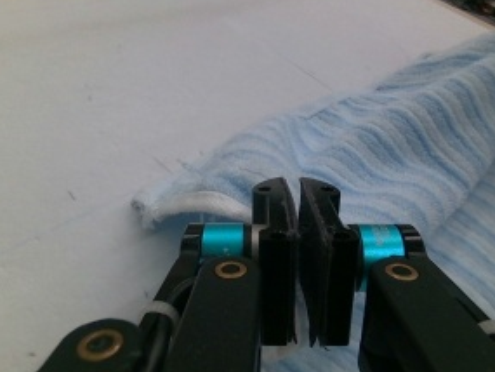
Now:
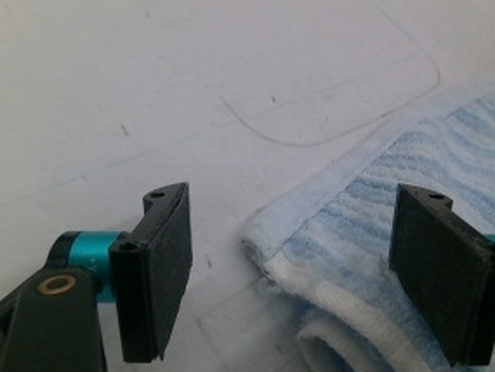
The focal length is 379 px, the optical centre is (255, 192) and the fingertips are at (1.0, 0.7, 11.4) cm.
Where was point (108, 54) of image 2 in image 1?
[56, 136]
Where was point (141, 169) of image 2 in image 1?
[86, 225]
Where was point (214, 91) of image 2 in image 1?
[149, 153]
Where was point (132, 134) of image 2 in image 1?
[78, 198]
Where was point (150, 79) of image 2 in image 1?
[93, 151]
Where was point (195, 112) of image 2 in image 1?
[132, 172]
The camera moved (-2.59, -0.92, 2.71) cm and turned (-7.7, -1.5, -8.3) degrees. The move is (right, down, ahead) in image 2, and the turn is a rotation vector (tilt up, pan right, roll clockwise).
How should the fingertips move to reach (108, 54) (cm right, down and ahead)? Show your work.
In image 1: (56, 136)
Lens distortion: small
Without the rotation = (56, 136) rotated by (7.7, 1.5, 8.3) degrees = (76, 55)
Disparity in x = 76 − 108 = -32 px
Pixels from centre = 76 − 255 = -179 px
Depth = (focal length × move right − pixels from centre × move ahead) ÷ disparity = (379 × (-2.59) − (-179) × 2.71) ÷ (-32) = (-981.61 − (-485.09)) ÷ (-32) = -496.52 ÷ (-32) = 15.5 cm
Right of the camera = (x − centre x) × depth ÷ focal length = (108 − 255) × 15.5 ÷ 379 = -6.0 cm
Down from the camera = (y − centre y) × depth ÷ focal length = (54 − 192) × 15.5 ÷ 379 = -5.6 cm
Offset = (right, down, depth) − fingertips = (-6.0, -5.6, 15.5) − (1.0, 0.7, 11.4) = (-7.0, -6.3, 4.1) cm
Between the fingers? no
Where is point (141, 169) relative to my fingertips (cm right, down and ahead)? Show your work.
In image 1: (86, 225)
Lens distortion: small
Without the rotation = (86, 225) rotated by (7.7, 1.5, 8.3) degrees = (98, 150)
Disparity in x = 98 − 141 = -43 px
Pixels from centre = 98 − 255 = -157 px
Depth = (focal length × move right − pixels from centre × move ahead) ÷ disparity = (379 × (-2.59) − (-157) × 2.71) ÷ (-43) = (-981.61 − (-425.47)) ÷ (-43) = -556.14 ÷ (-43) = 12.9 cm
Right of the camera = (x − centre x) × depth ÷ focal length = (141 − 255) × 12.9 ÷ 379 = -3.9 cm
Down from the camera = (y − centre y) × depth ÷ focal length = (169 − 192) × 12.9 ÷ 379 = -0.8 cm
Offset = (right, down, depth) − fingertips = (-3.9, -0.8, 12.9) − (1.0, 0.7, 11.4) = (-4.9, -1.5, 1.5) cm
Between the fingers? no
